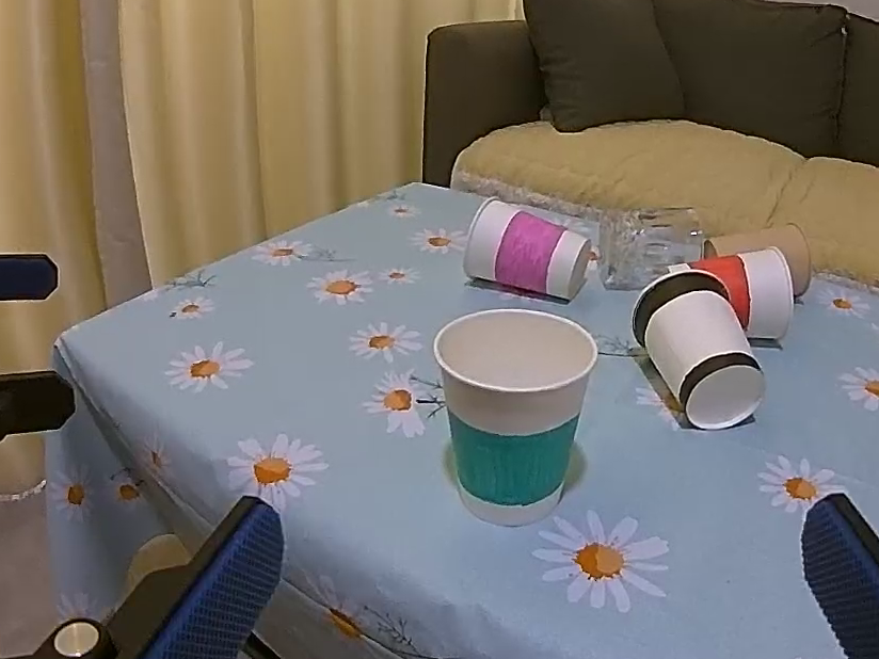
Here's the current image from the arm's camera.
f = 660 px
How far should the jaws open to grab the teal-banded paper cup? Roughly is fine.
6 centimetres.
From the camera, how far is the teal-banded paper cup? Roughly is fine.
29 centimetres.
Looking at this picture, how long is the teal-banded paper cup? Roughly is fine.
11 centimetres.
